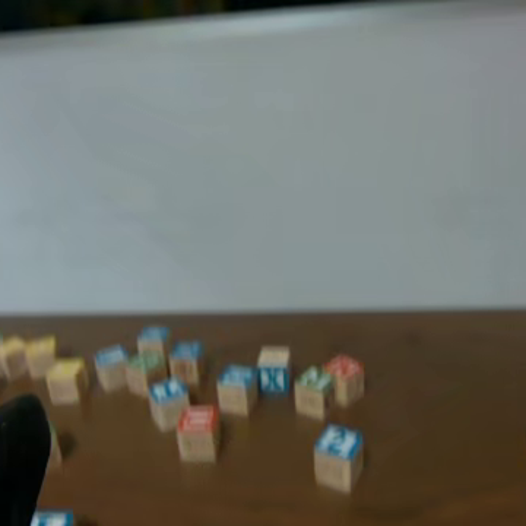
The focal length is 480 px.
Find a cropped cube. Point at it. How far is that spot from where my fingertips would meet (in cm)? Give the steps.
Where the fingertips would meet: at (277, 435), depth ≈ 9.5 cm
Cropped cube: at (240, 379), depth ≈ 45.1 cm
Forward = object depth - fingertip depth = 45.1 - 9.5 = 35.6 cm
Right of the fingertips ≈ -3.6 cm
Down from the fingertips ≈ 7.8 cm
Total distance = √(forward² + right² + down²) = √(35.6² + (-3.6)² + 7.8²) = 36.6 cm
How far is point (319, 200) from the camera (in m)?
0.610
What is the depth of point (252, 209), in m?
0.620
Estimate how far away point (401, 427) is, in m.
0.417
